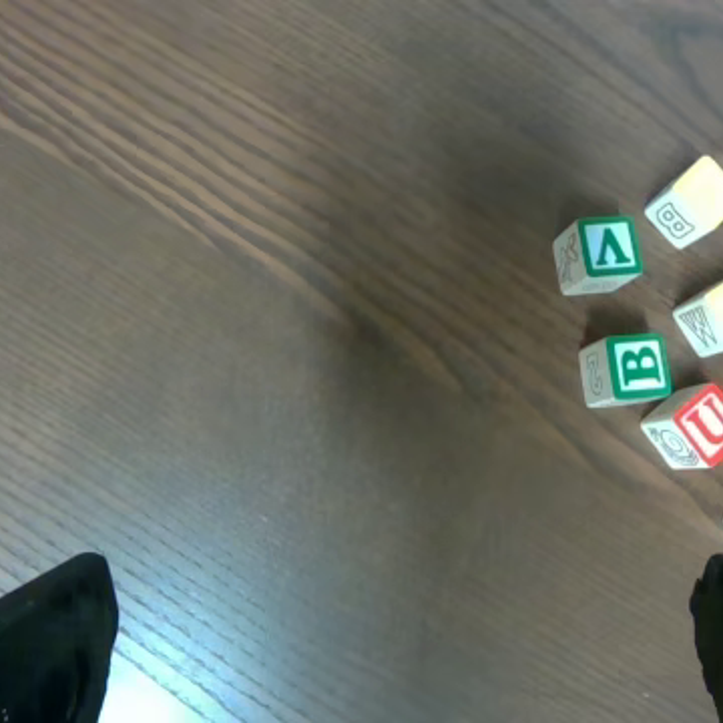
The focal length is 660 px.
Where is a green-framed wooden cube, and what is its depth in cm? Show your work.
Position in the image: (623, 360)
Edge pixels: (583, 375), (667, 364)
Size in the image = √((667 - 583)² + (375 - 364)²) = 85 px
True size ≈ 3.9 cm
Depth = focal length × true size / size in the image = 660 × 3.9 / 85 = 30.3 cm
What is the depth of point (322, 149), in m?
0.334
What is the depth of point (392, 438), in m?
0.312
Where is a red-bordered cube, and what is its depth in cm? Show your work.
Position in the image: (695, 428)
Edge pixels: (672, 397), (721, 461)
Size in the image = √((721 - 672)² + (461 - 397)²) = 81 px
True size ≈ 3.6 cm
Depth = focal length × true size / size in the image = 660 × 3.6 / 81 = 29.3 cm
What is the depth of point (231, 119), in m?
0.329
